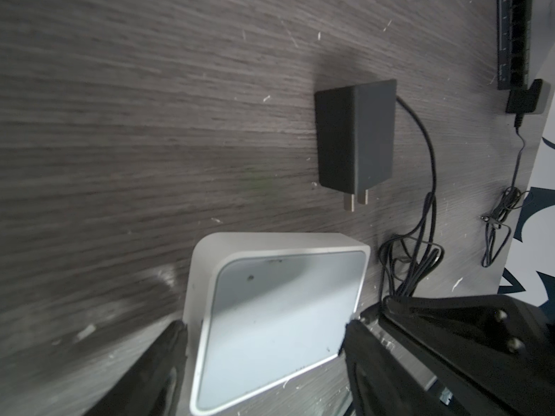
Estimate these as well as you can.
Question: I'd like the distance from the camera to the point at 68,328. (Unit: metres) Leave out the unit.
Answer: 0.082

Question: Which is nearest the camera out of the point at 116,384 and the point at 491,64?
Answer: point at 116,384

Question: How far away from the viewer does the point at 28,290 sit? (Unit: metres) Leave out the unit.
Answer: 0.073

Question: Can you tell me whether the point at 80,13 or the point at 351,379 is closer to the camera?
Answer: point at 80,13

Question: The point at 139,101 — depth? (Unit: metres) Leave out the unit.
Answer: 0.079

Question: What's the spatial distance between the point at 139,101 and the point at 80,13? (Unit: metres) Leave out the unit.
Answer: 0.026

